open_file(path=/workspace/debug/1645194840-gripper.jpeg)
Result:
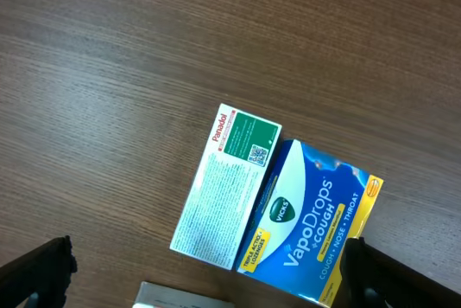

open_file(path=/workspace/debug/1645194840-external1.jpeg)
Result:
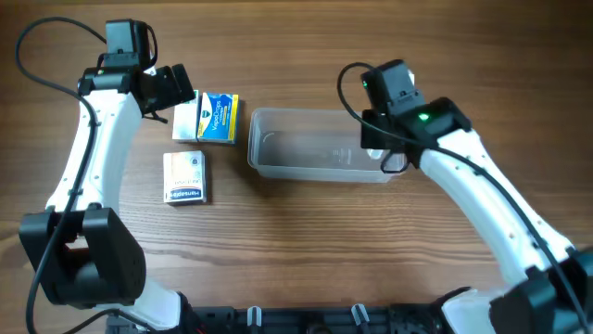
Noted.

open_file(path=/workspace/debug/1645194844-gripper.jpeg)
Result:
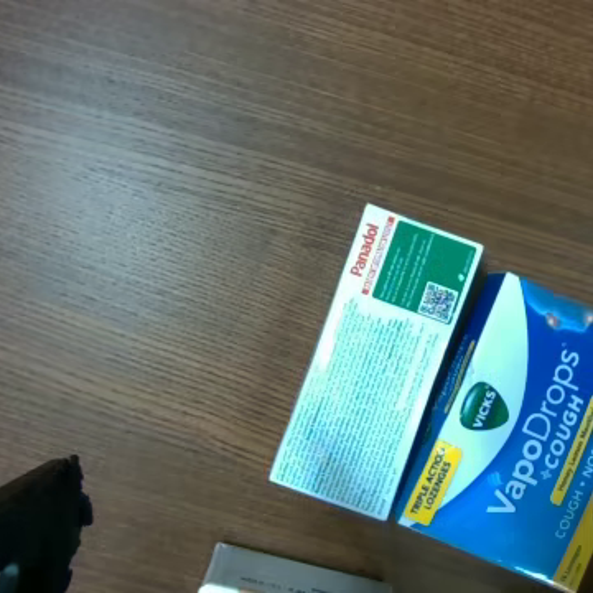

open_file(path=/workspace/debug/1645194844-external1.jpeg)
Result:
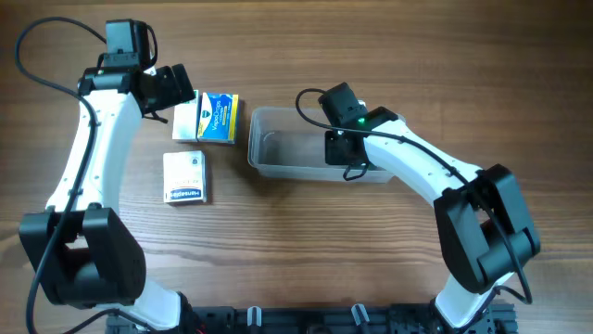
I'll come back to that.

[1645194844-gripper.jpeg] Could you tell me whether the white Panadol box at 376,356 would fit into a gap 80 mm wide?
yes
